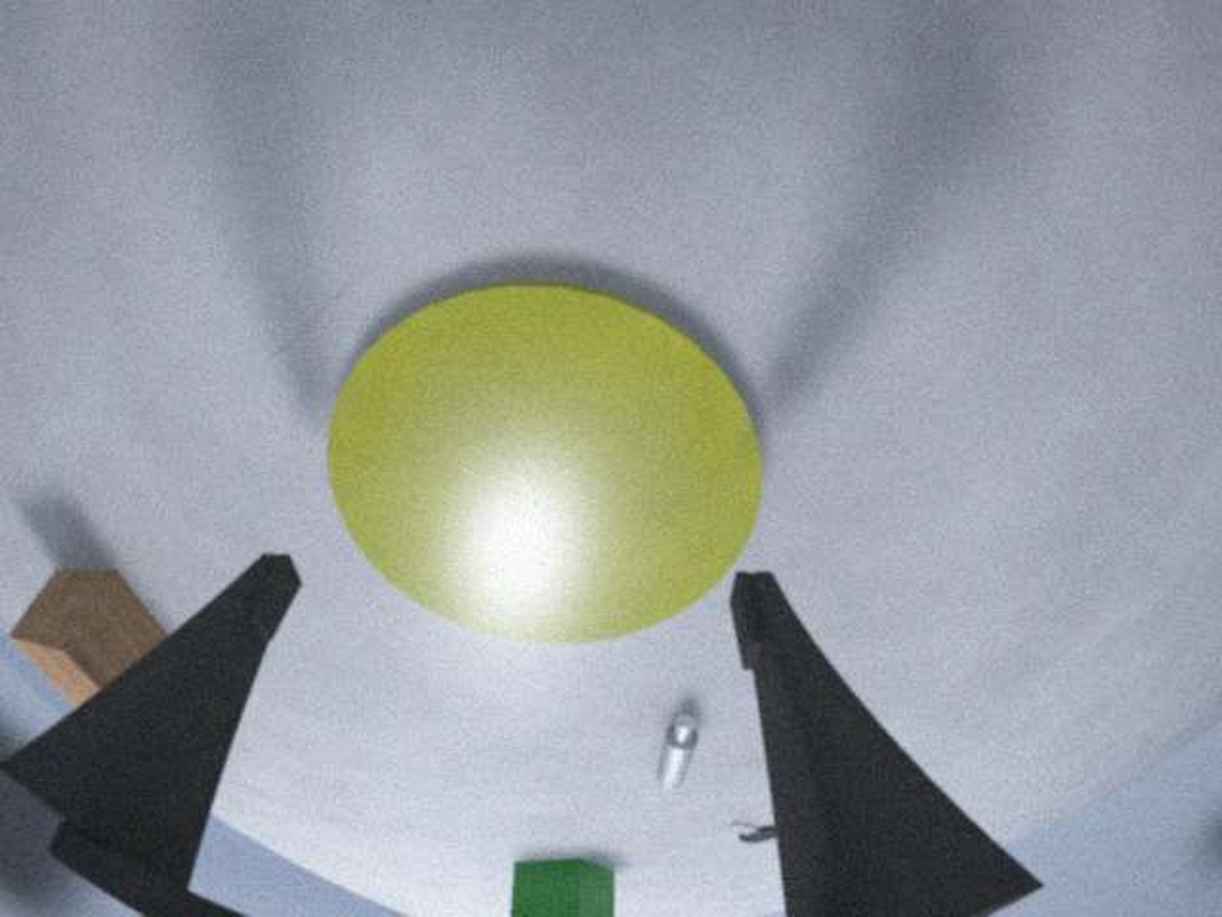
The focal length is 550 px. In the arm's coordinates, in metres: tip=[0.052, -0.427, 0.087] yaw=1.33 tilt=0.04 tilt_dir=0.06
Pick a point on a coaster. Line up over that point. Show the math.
Coaster: at (545, 463)
Going straight down, the gripper lands at: (512, 512)
Gap right in the image ≈ 0.006 m
Gap up in the image ≈ 0.012 m
Image right, in the arm's axes = (cos(yaw), sin(yaw)) = (cos(1.33), sin(1.33)) = (0.238, 0.971)
Image up, in the arm's axes = (-sin(yaw), cos(yaw)) = (-0.971, 0.238)
Move = gap right × image right + gap up × image up = 0.006 × (0.238, 0.971) + 0.012 × (-0.971, 0.238) = (-0.010, 0.009) m
Target = tip + move = (0.052, -0.427) + (-0.010, 0.009) = (0.042, -0.418) m
Length of the move = √((-0.010)² + 0.009²) = 0.013 m
Lined up already (within 0.02 m)? 0.013 < 0.02, so yes
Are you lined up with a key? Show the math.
Key: at (753, 831)
Going straight down, the gripper lands at: (512, 512)
Gap right in the image ≈ 0.096 m
Gap up in the image ≈ -0.224 m
Image right, in the arm's axes = (cos(yaw), sin(yaw)) = (cos(1.33), sin(1.33)) = (0.238, 0.971)
Image up, in the arm's axes = (-sin(yaw), cos(yaw)) = (-0.971, 0.238)
Move = gap right × image right + gap up × image up = 0.096 × (0.238, 0.971) + (-0.224) × (-0.971, 0.238) = (0.240, 0.040) m
Target = tip + move = (0.052, -0.427) + (0.240, 0.040) = (0.292, -0.387) m
Length of the move = √(0.240² + 0.040²) = 0.243 m
Lined up (within 0.02 m)? 0.243 ≥ 0.02, so no
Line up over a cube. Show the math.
Cube: at (562, 889)
Going straight down, the gripper lands at: (512, 512)
Gap right in the image ≈ -0.006 m (measured parallel to the ground, though from here the point appears right of the landing spot)
Gap up in the image ≈ -0.278 m
Image right, in the arm's axes = (cos(yaw), sin(yaw)) = (cos(1.33), sin(1.33)) = (0.238, 0.971)
Image up, in the arm's axes = (-sin(yaw), cos(yaw)) = (-0.971, 0.238)
Move = gap right × image right + gap up × image up = -0.006 × (0.238, 0.971) + (-0.278) × (-0.971, 0.238) = (0.269, -0.072) m
Target = tip + move = (0.052, -0.427) + (0.269, -0.072) = (0.321, -0.499) m
Length of the move = √(0.269² + (-0.072)²) = 0.278 m
Lined up already (within 0.02 m)? 0.278 ≥ 0.02, so no
